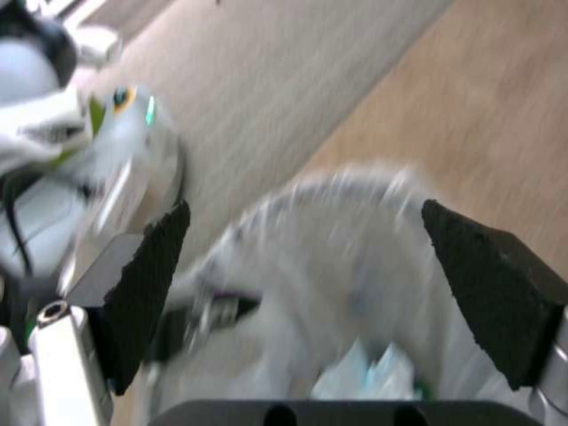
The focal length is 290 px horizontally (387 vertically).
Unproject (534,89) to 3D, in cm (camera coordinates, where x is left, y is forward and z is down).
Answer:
(-50.9, 59.1, -18.3)

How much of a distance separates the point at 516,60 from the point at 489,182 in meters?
0.282

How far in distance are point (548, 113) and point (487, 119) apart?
0.095 m

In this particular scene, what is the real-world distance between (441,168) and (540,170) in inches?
6.04

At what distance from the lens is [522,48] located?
0.659m

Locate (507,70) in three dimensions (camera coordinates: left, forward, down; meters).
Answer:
(-0.495, 0.644, -0.230)

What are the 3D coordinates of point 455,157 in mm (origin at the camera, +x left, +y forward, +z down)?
(-345, 587, -78)

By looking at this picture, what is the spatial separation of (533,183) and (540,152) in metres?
0.056

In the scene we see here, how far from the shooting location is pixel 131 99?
0.867 meters

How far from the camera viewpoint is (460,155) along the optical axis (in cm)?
58.4

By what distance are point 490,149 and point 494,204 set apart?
0.345 feet

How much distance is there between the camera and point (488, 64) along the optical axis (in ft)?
2.220

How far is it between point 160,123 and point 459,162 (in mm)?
833

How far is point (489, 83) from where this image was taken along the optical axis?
64.7 centimetres

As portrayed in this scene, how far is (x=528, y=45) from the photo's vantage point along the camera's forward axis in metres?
0.655

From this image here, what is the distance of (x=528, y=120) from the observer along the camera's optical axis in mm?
561

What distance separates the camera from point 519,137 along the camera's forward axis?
1.811 feet

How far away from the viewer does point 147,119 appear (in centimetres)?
88.1
